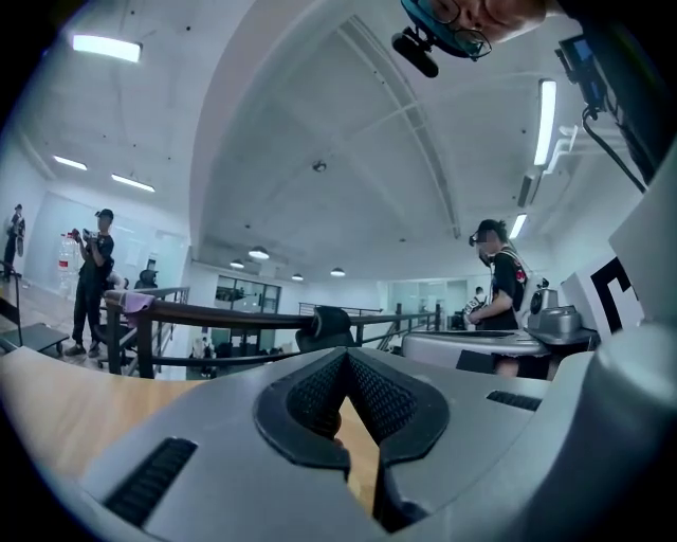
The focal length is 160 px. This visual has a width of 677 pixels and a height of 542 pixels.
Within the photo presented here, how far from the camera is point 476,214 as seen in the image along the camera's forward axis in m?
3.11

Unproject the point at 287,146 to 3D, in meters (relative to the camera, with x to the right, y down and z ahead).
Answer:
(-0.876, -1.962, 2.100)

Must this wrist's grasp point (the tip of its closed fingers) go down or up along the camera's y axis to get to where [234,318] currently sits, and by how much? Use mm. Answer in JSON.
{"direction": "down", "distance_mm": 168}

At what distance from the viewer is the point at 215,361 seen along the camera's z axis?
0.55 meters

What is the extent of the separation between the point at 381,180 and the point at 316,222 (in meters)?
2.05

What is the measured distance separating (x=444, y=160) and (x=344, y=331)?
9.552 feet

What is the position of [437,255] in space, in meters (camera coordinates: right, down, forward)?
(2.923, -0.435, 4.491)

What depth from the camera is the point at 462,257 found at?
4.17 metres

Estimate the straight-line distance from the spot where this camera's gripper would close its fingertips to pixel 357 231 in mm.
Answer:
4552

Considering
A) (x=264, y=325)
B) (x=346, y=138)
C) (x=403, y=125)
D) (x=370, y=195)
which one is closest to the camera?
(x=264, y=325)

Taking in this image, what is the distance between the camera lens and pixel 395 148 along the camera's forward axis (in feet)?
6.80

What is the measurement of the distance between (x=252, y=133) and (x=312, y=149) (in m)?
0.98

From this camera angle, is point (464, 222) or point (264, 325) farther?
point (464, 222)

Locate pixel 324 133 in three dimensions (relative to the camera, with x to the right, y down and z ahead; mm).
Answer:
(-266, -2003, 1930)

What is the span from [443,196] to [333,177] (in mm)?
2268

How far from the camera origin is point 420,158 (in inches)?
84.86

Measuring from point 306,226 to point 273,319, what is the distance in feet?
12.74

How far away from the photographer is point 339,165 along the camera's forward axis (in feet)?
8.17

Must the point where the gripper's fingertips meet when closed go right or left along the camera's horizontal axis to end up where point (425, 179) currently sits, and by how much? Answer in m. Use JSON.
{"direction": "right", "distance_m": 1.547}

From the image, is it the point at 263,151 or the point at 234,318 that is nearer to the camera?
the point at 234,318

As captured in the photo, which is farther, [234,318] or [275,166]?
[275,166]

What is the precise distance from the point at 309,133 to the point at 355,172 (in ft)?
3.39

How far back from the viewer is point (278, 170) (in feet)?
8.37

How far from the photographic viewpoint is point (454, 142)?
5.496 ft

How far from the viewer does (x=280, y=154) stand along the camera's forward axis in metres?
2.22

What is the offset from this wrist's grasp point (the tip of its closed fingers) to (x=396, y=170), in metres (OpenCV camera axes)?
(0.943, -1.803, 2.377)

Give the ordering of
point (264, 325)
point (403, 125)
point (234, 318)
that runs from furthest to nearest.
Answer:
point (403, 125) > point (264, 325) > point (234, 318)
